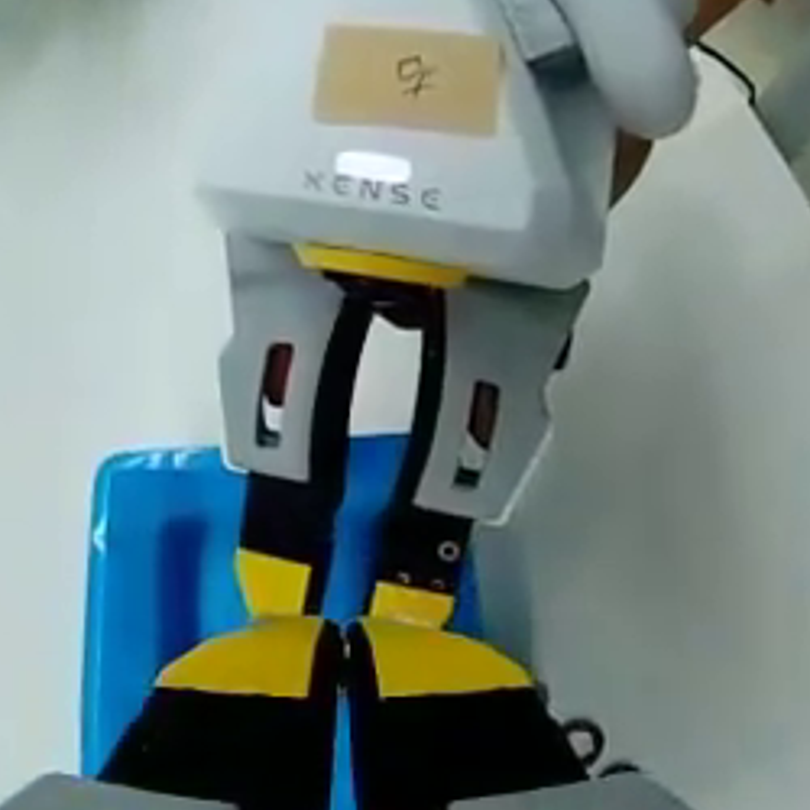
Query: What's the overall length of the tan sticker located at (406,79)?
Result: 2.5 centimeters
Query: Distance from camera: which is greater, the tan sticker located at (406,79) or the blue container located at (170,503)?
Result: The blue container
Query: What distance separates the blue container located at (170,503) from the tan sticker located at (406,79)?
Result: 19.6 centimeters
